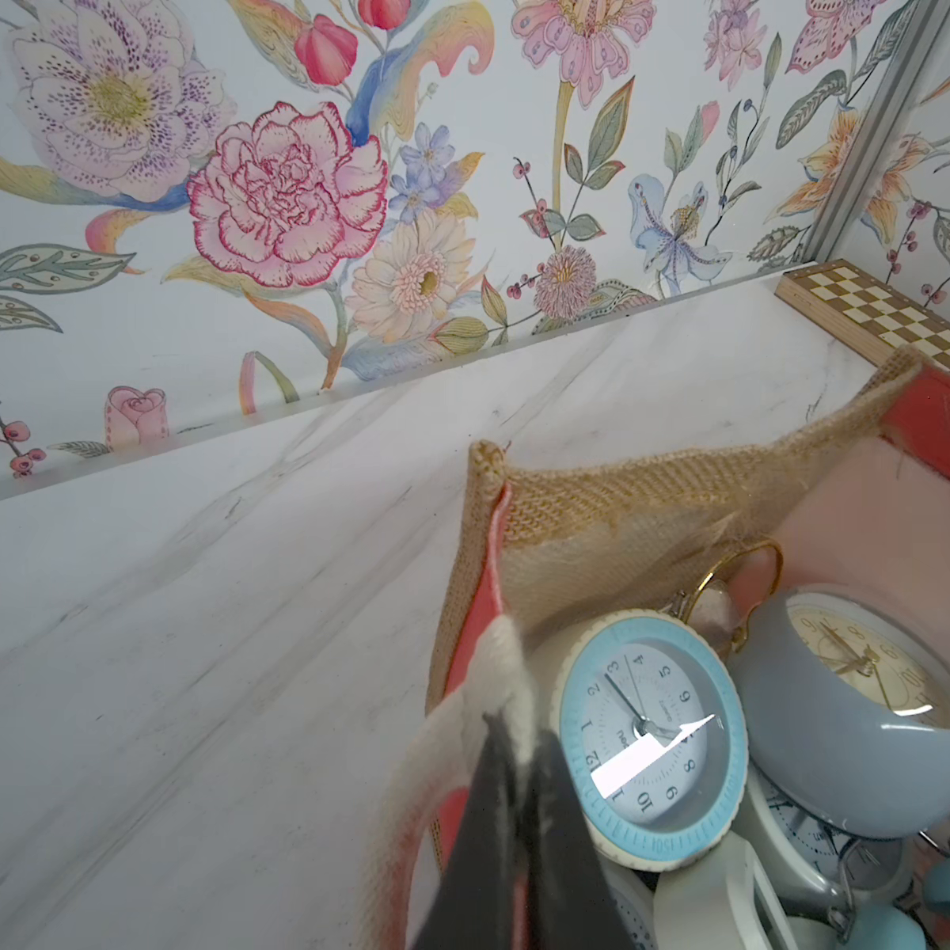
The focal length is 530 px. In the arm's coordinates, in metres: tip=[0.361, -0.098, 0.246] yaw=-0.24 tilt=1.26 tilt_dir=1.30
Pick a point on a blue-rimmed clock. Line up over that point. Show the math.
Blue-rimmed clock: pixel (647, 741)
Spot straight below the gripper: (525, 764)
Error right in the image ≈ 0.052 m
Error up in the image ≈ 0.039 m
Image right, in the arm's axes = (cos(yaw), sin(yaw)) = (cos(-0.24), sin(-0.24)) = (0.971, -0.238)
Image up, in the arm's axes = (-sin(yaw), cos(yaw)) = (0.238, 0.971)
Move = error right * image right + error up * image up = 0.052 * (0.971, -0.238) + 0.039 * (0.238, 0.971) = (0.060, 0.025) m
Target = tip + move = (0.361, -0.098) + (0.060, 0.025) = (0.421, -0.073) m
Distance to move = sqrt(0.060^2 + 0.025^2) = 0.065 m
Lined up before the move (within 0.02 m)? 0.065 >= 0.02, so no
